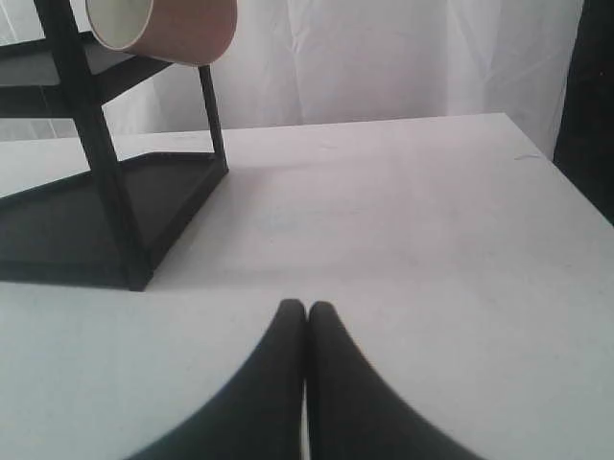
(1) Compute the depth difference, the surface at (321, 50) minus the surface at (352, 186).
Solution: approx. 224mm
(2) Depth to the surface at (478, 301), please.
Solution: approx. 372mm
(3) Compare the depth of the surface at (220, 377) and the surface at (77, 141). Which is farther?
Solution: the surface at (77, 141)
